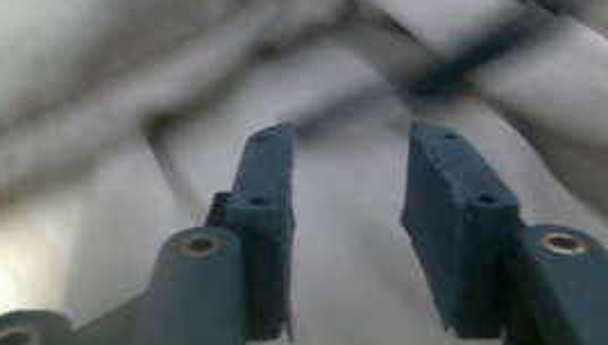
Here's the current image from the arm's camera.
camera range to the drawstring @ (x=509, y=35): 16.5 cm
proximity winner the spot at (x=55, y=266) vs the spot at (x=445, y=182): the spot at (x=445, y=182)
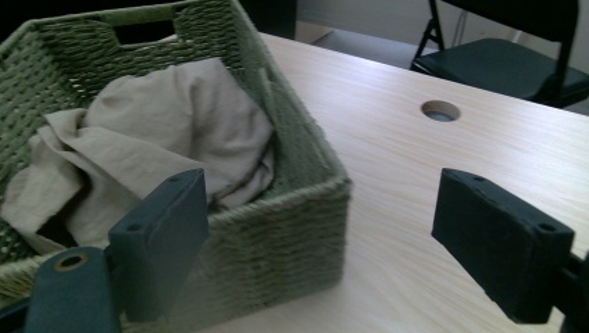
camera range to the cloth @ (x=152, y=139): 24.8 cm
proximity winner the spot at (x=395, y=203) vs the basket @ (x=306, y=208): the basket @ (x=306, y=208)
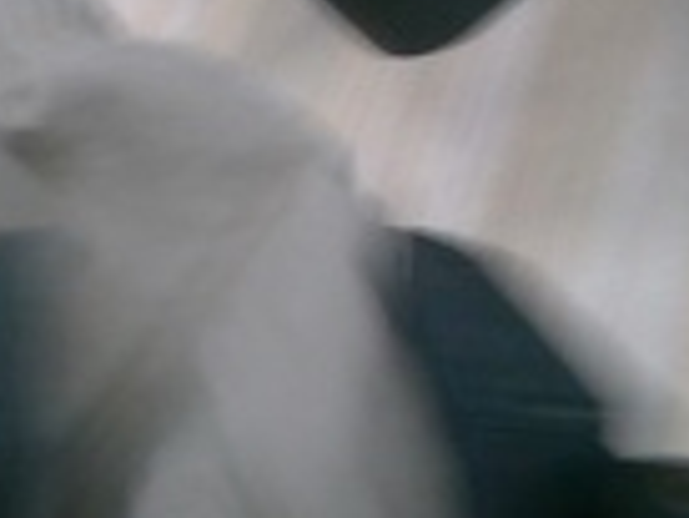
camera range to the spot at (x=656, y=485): 7.4 cm
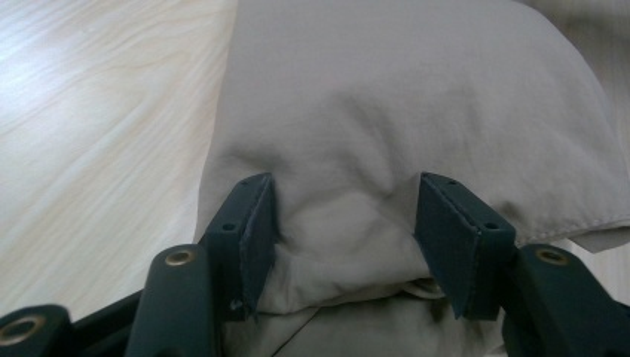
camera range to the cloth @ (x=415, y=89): 12.4 cm
